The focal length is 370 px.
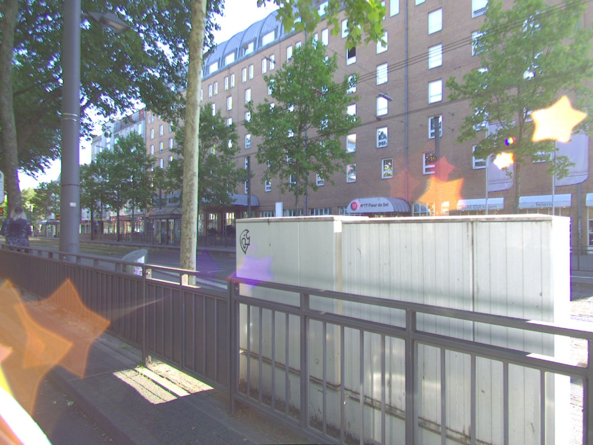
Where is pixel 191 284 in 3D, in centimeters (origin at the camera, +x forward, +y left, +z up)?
(973, 274, -159)

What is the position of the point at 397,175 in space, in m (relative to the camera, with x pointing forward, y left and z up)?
(31.40, -8.63, 3.90)

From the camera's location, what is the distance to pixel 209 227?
5186 cm

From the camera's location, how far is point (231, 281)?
1115 centimetres

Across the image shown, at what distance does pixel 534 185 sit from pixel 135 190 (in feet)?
118

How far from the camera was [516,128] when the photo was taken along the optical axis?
1286cm

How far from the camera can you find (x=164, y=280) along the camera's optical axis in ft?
33.6

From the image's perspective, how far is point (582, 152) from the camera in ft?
62.2

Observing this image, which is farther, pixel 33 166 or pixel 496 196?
pixel 33 166

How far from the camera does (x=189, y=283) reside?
32.4ft

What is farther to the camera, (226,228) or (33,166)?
(226,228)

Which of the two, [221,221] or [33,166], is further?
[221,221]

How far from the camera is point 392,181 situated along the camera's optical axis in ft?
104

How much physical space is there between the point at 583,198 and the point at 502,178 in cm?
572

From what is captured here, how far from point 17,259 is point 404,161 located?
92.5ft

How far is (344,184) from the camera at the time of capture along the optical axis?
116 ft

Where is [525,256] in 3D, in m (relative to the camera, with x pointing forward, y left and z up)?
(13.83, -8.64, -1.23)

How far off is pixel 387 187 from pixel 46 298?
2883 cm

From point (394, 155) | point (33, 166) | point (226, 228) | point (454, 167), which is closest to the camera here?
point (454, 167)

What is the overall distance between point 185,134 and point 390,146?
97.8 ft

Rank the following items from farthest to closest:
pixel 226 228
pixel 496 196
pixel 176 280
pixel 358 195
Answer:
pixel 226 228 > pixel 358 195 > pixel 496 196 > pixel 176 280

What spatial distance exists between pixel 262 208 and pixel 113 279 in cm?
3385

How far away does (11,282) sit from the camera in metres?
8.15
